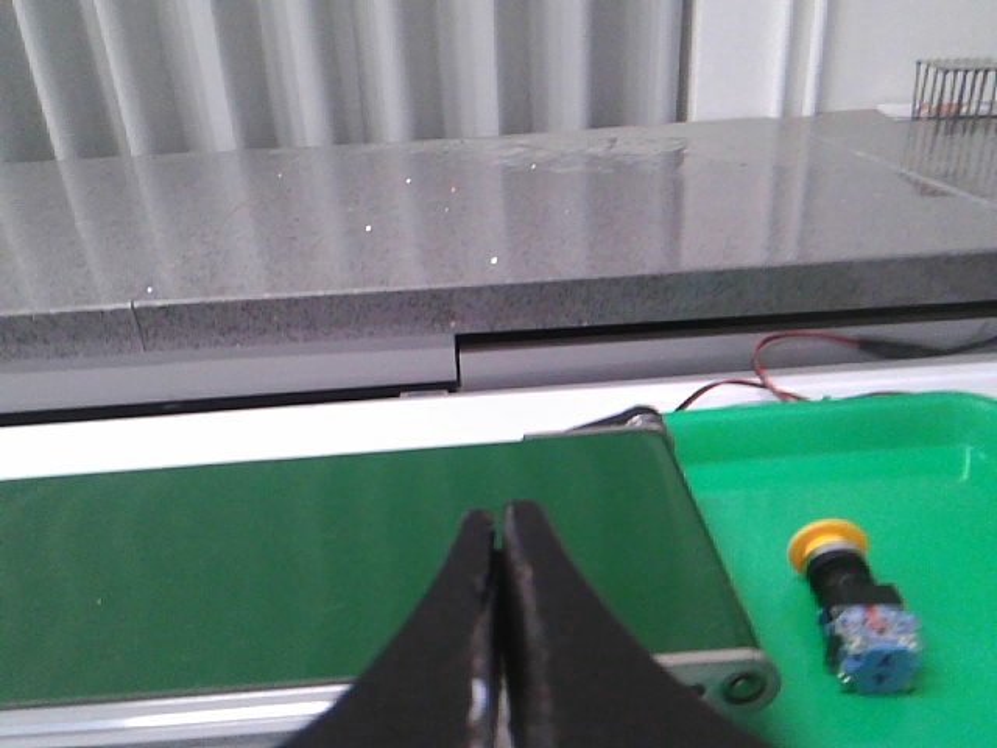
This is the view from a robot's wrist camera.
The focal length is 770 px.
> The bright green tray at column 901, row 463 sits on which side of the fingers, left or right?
right
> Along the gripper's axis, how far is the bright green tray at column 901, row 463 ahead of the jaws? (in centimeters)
33.4
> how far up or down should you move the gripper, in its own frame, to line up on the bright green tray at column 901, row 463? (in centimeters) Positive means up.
-16.2
